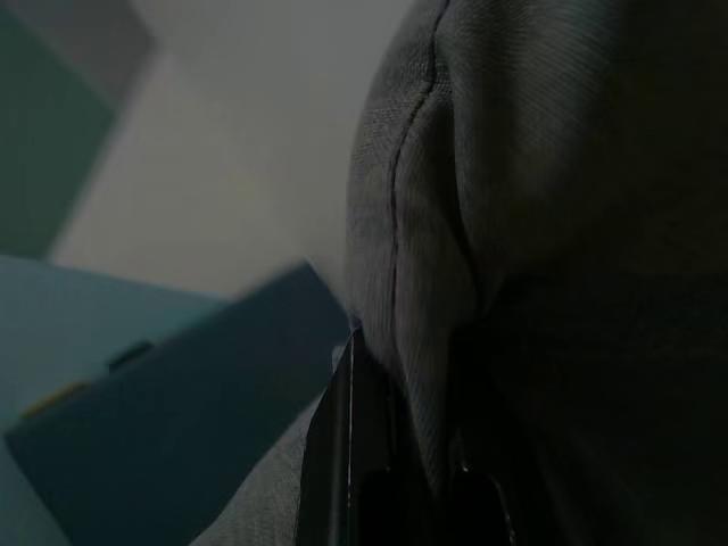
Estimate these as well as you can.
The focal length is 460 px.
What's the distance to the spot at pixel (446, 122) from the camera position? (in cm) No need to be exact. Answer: Roughly 7 cm from the viewpoint.
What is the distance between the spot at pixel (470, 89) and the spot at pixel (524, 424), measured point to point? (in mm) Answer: Straight line: 52 mm.
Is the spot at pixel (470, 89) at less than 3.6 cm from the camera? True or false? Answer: False
